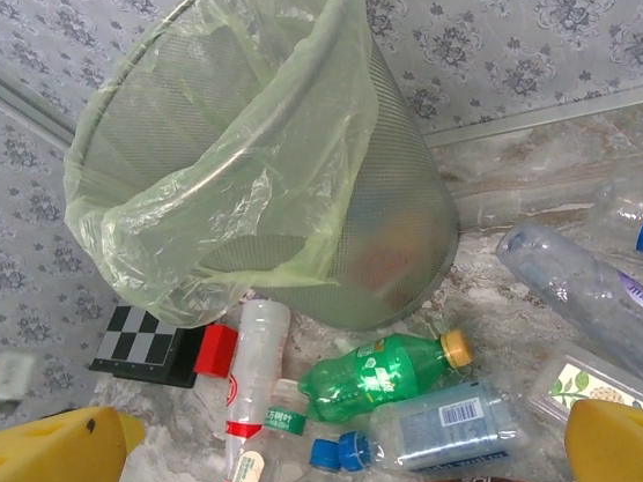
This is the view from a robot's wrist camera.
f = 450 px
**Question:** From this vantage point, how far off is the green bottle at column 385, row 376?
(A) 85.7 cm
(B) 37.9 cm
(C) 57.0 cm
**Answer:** B

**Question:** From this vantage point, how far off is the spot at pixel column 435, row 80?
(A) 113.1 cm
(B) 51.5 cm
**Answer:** B

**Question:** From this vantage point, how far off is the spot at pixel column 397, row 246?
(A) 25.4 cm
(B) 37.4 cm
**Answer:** B

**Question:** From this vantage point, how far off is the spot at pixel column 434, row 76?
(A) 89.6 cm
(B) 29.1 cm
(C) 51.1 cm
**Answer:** C

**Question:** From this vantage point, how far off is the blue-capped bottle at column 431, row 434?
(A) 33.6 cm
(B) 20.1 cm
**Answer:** A

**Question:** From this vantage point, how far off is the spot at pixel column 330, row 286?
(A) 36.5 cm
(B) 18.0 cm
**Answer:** A

